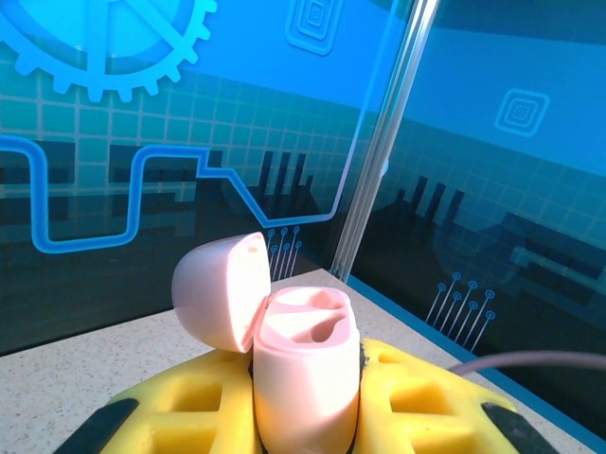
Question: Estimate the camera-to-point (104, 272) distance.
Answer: roughly 21.4 inches

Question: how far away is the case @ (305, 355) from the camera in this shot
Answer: roughly 2.4 inches

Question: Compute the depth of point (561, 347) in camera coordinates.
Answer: roughly 26.0 inches

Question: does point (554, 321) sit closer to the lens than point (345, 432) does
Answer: nope

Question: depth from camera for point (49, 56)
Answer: roughly 15.6 inches

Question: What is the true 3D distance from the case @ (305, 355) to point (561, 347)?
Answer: roughly 31.0 inches

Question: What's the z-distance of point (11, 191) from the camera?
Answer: roughly 16.7 inches

